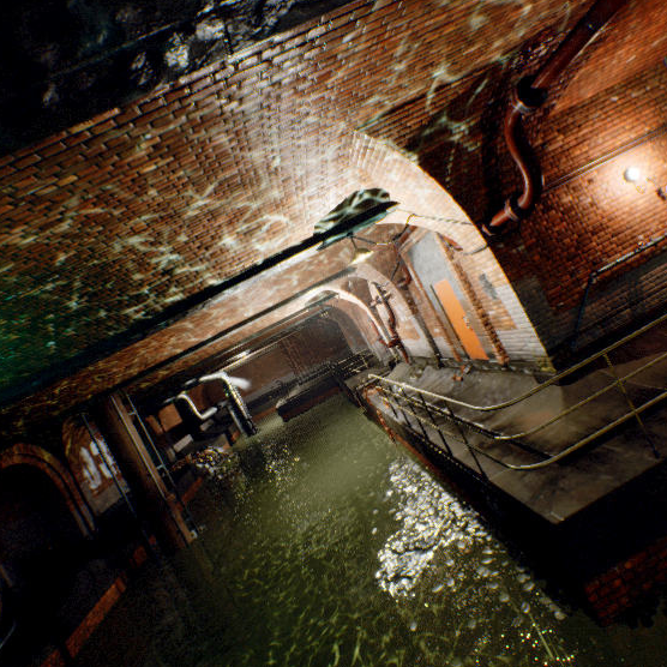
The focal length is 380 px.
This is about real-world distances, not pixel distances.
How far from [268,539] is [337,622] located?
8827 mm

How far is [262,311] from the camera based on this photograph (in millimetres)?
11225

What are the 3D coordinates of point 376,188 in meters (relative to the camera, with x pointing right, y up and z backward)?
(0.66, 2.26, -6.02)

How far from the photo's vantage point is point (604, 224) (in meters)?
6.76

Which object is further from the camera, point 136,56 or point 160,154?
point 160,154

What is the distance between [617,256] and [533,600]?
5978mm

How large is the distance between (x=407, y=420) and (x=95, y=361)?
6643 mm

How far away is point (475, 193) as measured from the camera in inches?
234

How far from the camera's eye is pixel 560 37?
466cm

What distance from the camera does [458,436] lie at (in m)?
7.40

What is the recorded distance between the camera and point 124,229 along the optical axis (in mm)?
3888

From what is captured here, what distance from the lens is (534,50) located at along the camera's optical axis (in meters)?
4.64

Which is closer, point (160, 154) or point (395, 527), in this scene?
point (160, 154)

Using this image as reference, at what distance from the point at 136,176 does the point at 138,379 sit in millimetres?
9147

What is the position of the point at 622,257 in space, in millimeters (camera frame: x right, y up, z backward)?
(4953, 1311, -6674)

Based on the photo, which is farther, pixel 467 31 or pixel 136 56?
pixel 467 31

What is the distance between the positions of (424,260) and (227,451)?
24.1m

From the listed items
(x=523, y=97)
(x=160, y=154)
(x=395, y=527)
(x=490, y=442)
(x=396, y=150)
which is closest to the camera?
(x=160, y=154)

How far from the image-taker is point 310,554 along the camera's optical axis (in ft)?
54.9

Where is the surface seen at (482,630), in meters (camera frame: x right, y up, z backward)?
(3.41, -6.78, -8.73)

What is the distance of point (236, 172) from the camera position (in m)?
3.93

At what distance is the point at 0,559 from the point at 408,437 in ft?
40.1

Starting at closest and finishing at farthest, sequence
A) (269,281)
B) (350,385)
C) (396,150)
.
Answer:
(396,150)
(269,281)
(350,385)
